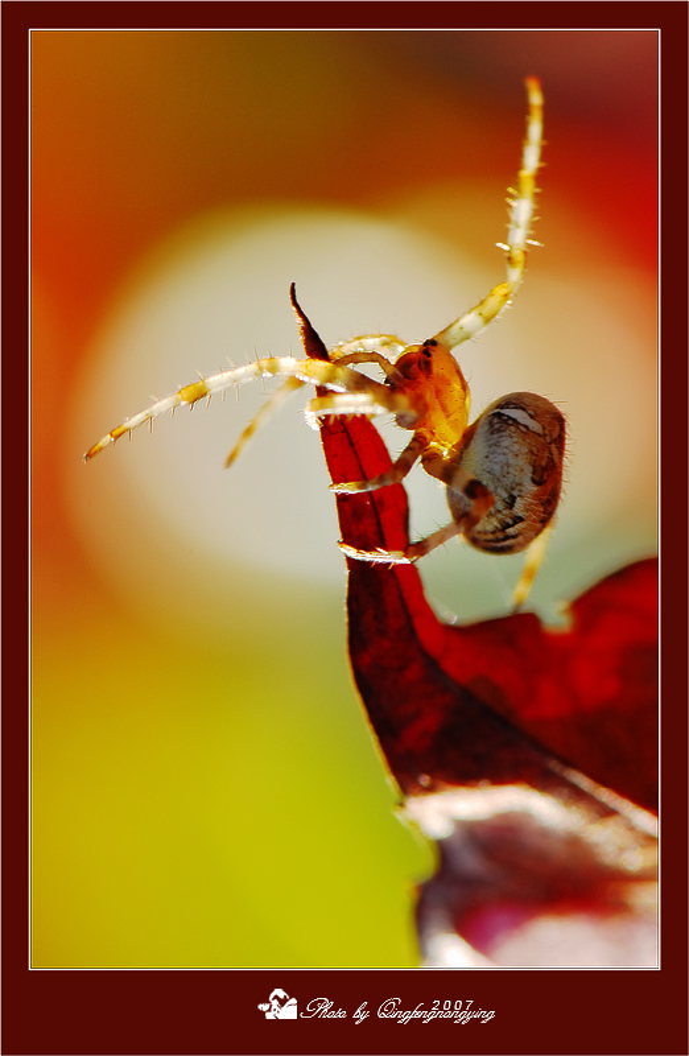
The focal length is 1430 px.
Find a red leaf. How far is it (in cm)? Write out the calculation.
Pixel: (507, 745)
Edges: (306, 322), (607, 961)
Size in pixels = √((607 − 306)² + (961 − 322)²) = 706 px
Physical size ≈ 1.7 cm
Depth = focal length × physical size / size in pixels = 1430 × 1.7 / 706 = 3.4 cm
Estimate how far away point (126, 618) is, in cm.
5.1
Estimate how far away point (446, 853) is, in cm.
3.7
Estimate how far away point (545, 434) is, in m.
0.051
